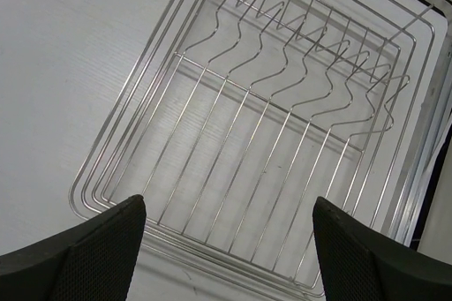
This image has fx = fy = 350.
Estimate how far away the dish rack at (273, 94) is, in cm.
49.3
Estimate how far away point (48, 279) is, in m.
0.075
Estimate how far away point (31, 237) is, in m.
0.386
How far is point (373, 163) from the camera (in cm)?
49.3
